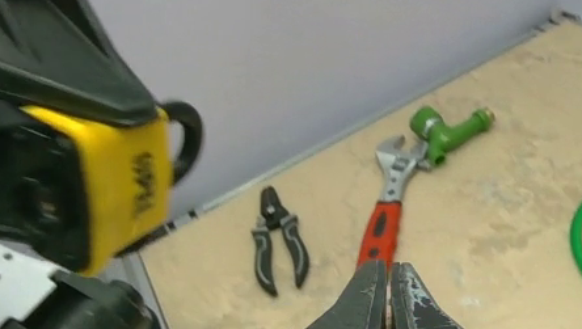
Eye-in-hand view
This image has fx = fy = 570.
<question>Depth of the point at x=299, y=135 from the viewer?</question>
<answer>0.823 meters</answer>
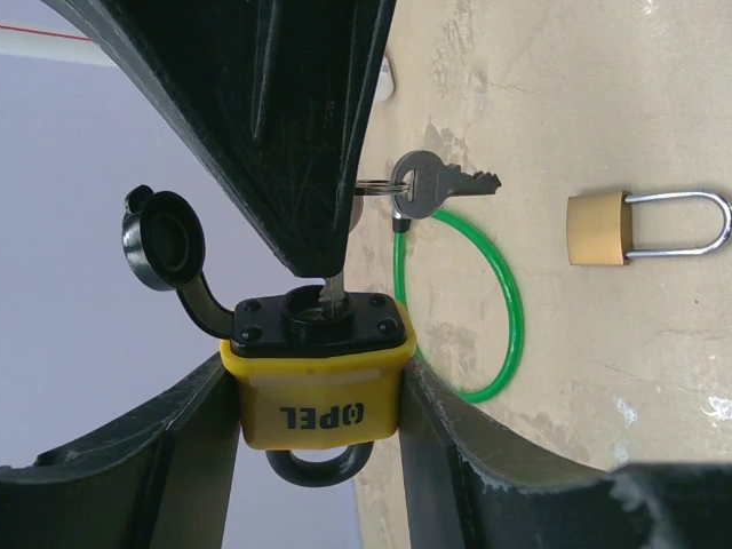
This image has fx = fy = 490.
<question>Depth of the point at x=267, y=221 from the viewer?</question>
<answer>0.107 meters</answer>
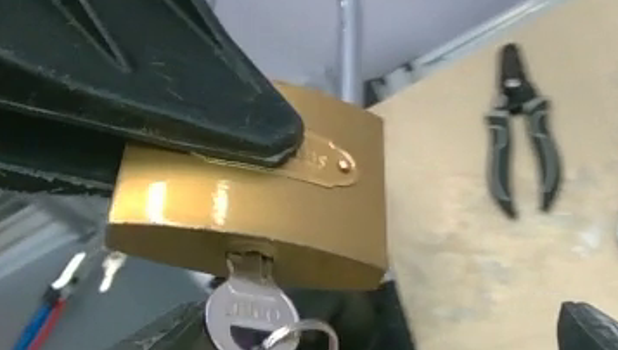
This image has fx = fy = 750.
<question>Depth of the point at x=59, y=215 from the viewer?</question>
<answer>0.804 meters</answer>
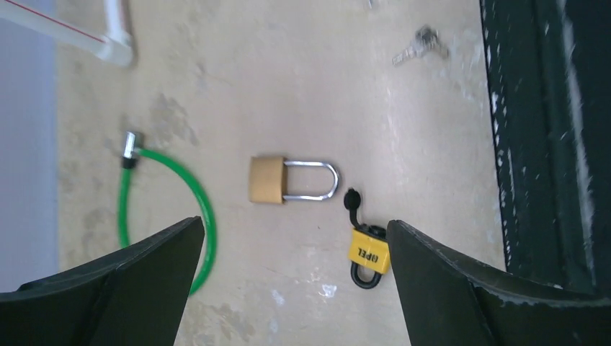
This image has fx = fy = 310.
<question>Depth of the point at x=6, y=199 from the viewer?</question>
<answer>0.528 meters</answer>
